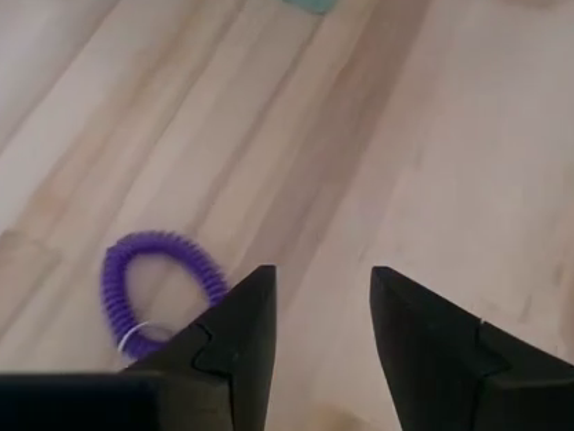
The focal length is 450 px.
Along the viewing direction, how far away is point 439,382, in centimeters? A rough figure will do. I'd say 7 cm.
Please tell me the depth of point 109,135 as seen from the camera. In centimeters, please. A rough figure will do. Roughly 20 cm from the viewpoint.
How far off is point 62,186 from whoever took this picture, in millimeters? The camera is 188 mm from point 62,186.
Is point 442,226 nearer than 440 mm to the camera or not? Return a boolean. true
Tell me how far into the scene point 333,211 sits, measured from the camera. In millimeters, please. 197 mm.
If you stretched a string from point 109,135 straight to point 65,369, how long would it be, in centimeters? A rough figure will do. Close to 10 cm.
